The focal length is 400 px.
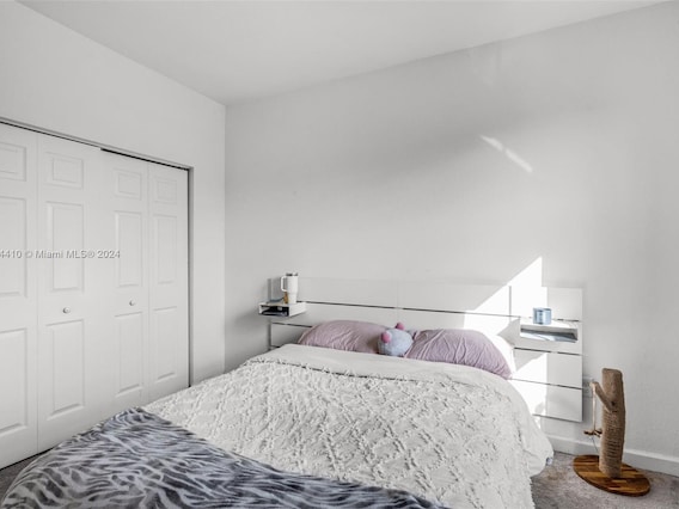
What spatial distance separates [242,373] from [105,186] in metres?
1.74

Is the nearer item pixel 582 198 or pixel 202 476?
pixel 202 476

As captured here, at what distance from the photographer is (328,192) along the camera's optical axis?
3.33 metres

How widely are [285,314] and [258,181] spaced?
1.28 metres

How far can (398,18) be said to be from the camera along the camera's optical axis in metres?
2.49

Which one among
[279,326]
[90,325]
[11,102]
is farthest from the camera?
[279,326]

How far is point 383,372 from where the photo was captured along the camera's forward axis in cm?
222

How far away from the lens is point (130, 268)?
3093 millimetres

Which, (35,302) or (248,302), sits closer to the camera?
(35,302)

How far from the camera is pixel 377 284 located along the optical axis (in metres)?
3.09

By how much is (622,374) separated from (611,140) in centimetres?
141

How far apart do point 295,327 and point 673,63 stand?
3116 millimetres

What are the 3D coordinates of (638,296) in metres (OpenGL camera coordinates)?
(1.79, -0.25, -2.34)

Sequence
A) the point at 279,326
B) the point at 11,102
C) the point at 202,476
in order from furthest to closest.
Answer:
the point at 279,326 > the point at 11,102 > the point at 202,476

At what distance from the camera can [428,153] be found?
295 cm

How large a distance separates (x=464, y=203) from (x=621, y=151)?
0.97 m

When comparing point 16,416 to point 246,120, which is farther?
point 246,120

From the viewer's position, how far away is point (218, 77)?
3273mm

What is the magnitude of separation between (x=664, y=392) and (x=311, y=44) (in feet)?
10.3

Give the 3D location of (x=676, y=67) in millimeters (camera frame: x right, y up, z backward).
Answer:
(1953, 1085, -2263)

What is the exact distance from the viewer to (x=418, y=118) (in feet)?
9.82

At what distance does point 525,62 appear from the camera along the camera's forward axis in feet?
8.69

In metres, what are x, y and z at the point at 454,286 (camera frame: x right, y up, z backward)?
(0.81, -0.22, -2.79)
